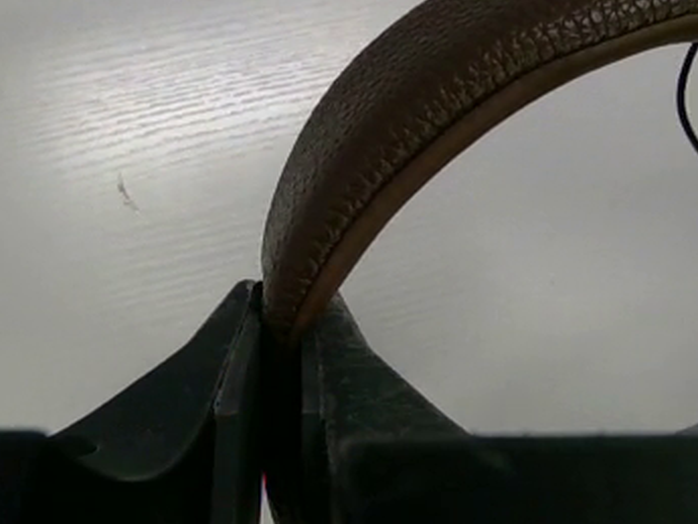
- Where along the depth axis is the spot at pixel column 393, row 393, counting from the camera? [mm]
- Looks like 92 millimeters.
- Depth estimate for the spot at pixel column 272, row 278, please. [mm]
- Estimated at 119 millimeters.
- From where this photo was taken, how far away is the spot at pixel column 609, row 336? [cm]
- Around 40.8 centimeters.
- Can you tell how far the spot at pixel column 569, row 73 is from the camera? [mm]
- That's 106 millimeters.
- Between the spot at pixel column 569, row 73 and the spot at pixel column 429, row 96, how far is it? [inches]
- Just about 0.7 inches.
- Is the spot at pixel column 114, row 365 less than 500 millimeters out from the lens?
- yes
